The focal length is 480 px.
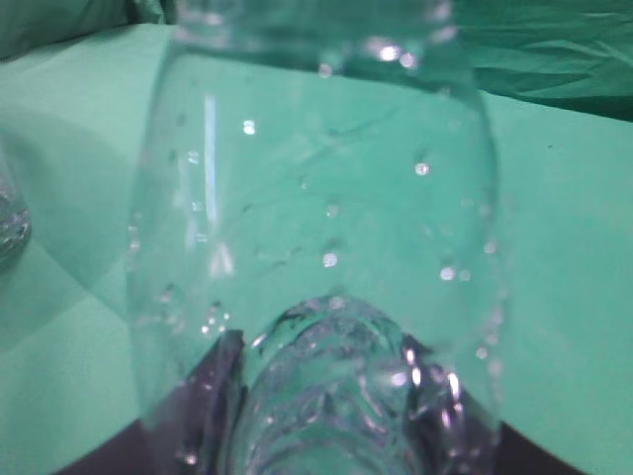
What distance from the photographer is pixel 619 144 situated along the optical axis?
34.4 centimetres

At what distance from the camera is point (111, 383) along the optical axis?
0.227m

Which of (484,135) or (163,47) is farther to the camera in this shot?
(163,47)

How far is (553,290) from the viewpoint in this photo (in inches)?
9.56

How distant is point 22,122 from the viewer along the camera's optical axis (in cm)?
51.1

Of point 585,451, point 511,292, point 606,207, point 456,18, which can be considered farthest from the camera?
point 456,18

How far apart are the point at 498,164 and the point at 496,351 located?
0.539 feet

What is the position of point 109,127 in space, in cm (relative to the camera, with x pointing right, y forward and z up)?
(-20.3, 47.5, 9.0)

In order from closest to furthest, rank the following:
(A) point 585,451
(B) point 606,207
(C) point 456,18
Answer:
(A) point 585,451 → (B) point 606,207 → (C) point 456,18

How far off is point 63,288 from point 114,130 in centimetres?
22.7

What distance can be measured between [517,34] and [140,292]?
0.369 metres

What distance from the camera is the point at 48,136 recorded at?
0.474 metres

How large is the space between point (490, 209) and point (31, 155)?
39.6cm

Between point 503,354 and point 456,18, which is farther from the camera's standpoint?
point 456,18

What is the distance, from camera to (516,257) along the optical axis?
266 millimetres

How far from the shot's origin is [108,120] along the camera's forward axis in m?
0.490

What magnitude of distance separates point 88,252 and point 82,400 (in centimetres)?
11.6

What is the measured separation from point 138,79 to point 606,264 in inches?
20.64

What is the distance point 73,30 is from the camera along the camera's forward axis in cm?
74.8

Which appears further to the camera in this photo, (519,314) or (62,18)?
(62,18)

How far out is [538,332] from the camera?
224 millimetres

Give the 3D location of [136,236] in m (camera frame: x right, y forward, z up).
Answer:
(-0.119, 0.320, -0.011)

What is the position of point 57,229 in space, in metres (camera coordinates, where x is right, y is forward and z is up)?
(-0.179, 0.336, -0.007)
